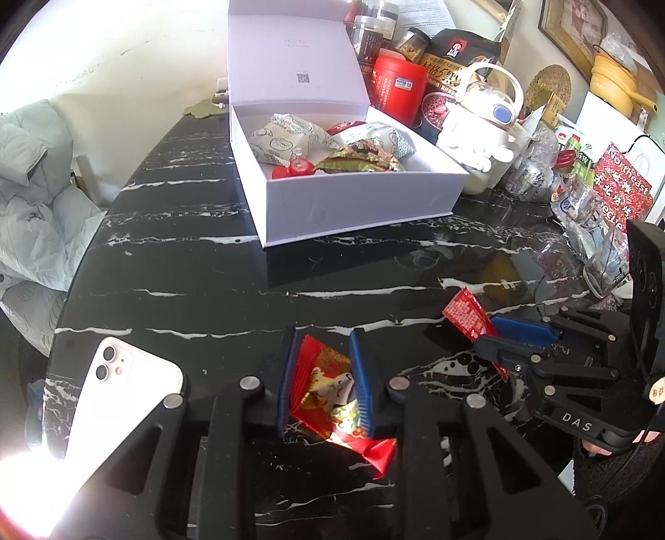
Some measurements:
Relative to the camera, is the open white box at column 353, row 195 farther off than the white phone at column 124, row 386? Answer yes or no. yes
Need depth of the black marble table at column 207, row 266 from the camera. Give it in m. about 0.180 metres
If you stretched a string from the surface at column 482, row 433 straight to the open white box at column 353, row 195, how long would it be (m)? about 0.181 metres
